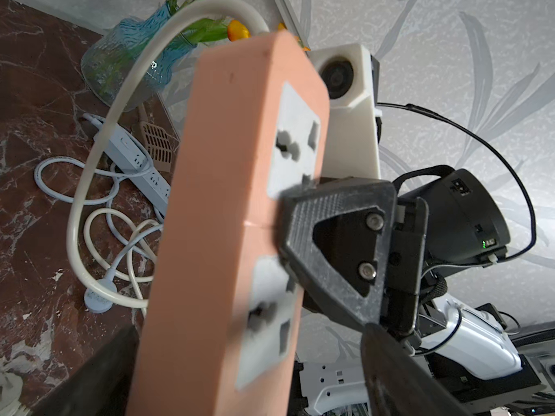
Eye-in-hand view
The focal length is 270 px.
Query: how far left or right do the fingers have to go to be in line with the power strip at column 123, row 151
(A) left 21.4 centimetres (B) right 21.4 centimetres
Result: (A) left 21.4 centimetres
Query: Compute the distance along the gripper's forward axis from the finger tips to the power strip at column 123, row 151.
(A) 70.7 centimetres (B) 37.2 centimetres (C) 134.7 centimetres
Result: (B) 37.2 centimetres
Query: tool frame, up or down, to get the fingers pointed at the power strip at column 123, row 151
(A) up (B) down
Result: (B) down
